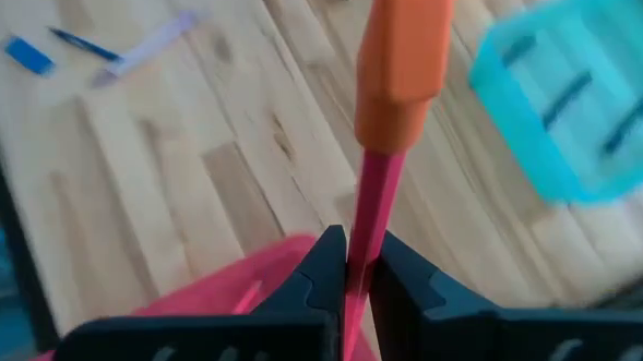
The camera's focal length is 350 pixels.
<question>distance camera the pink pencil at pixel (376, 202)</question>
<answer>0.073 m</answer>
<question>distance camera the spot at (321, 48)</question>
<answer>0.387 m</answer>
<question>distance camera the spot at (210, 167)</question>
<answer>0.360 m</answer>
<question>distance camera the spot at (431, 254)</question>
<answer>0.344 m</answer>
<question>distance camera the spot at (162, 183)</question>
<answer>0.356 m</answer>
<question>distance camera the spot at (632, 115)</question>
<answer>0.370 m</answer>
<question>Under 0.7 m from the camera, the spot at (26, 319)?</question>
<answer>yes</answer>
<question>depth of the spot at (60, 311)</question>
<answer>0.331 m</answer>
